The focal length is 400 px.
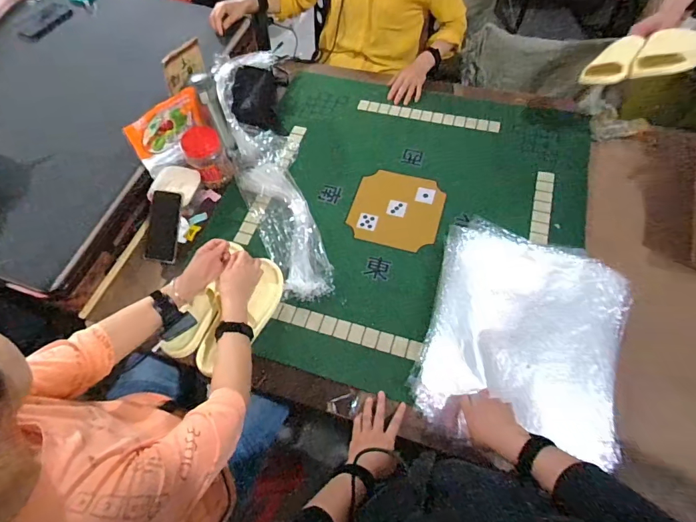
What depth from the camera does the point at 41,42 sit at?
3.536 feet

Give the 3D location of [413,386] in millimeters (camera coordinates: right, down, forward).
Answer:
(119, 229, 724)

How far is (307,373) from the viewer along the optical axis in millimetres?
774

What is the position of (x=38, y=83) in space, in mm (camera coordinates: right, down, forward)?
(-780, -447, 1004)

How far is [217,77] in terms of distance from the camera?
101.7 centimetres

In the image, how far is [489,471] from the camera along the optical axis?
1.748ft

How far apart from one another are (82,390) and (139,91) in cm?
83.1

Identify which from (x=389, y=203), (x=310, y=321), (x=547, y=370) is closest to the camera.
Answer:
(x=547, y=370)

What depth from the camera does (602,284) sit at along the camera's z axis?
0.760 meters

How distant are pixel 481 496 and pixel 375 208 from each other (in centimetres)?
61.2

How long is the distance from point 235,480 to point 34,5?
140.3cm

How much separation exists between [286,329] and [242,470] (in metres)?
0.279

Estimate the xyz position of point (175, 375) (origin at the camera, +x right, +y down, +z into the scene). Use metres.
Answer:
(-0.384, 0.255, 0.888)

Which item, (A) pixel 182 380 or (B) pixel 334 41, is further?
(B) pixel 334 41

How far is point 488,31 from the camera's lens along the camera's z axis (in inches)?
45.49

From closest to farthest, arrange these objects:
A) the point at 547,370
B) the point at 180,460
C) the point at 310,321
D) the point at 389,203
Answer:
the point at 180,460 < the point at 547,370 < the point at 310,321 < the point at 389,203

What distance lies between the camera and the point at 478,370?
29.21 inches

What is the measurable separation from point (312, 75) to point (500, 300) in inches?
32.49

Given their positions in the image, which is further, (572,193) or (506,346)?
(572,193)

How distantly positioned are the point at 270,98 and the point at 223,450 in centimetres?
88.9

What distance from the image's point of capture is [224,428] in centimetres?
59.3

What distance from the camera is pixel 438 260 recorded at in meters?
0.857

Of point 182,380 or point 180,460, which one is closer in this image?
point 180,460
